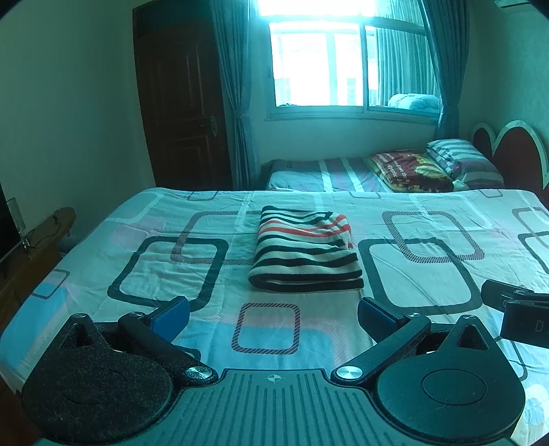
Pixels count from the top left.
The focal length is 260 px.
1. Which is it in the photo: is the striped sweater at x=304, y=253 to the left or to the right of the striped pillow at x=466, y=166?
left
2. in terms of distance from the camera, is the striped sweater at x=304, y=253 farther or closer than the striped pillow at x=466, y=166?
closer
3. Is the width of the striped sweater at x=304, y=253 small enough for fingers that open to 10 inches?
Yes.
